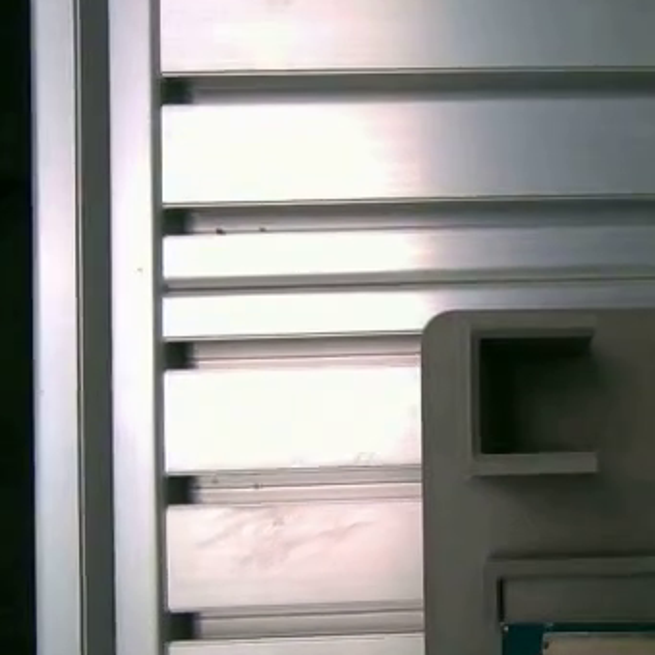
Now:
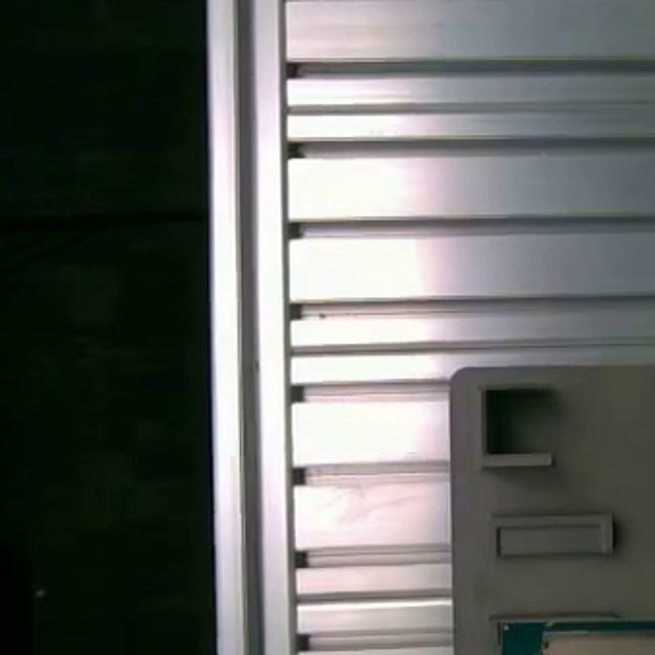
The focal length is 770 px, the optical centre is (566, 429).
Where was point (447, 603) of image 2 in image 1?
out of view
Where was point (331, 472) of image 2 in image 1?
[228, 483]
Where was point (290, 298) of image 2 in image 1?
[164, 200]
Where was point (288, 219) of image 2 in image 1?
[161, 70]
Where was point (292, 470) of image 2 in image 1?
[165, 480]
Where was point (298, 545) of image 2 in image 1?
[173, 603]
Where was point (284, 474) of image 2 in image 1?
[152, 486]
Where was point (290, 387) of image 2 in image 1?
[163, 345]
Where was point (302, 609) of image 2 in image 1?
out of view
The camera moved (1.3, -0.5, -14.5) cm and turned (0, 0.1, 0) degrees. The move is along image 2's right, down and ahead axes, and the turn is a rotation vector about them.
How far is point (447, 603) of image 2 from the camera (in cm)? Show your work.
Match in image 1: out of view, so can't triangulate
Depth by eye ≈ 37.0 cm
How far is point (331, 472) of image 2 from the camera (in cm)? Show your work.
Match in image 1: (228, 483)
Lens distortion: small
Corrected for the turn = (228, 483) rotated by (0, -0.1, 0) degrees = (226, 483)
Parallax in x = 226 - 331 = -105 px
Pixels from centre = 226 - 566 = -340 px
Depth = (focal length * move right - pixels from centre * move ahead) / parallax = (770 * 1.3 - (-340) * (-14.5)) / (-105) = (1001 - 4930) / (-105) = -3929 / (-105) = 37.4 cm
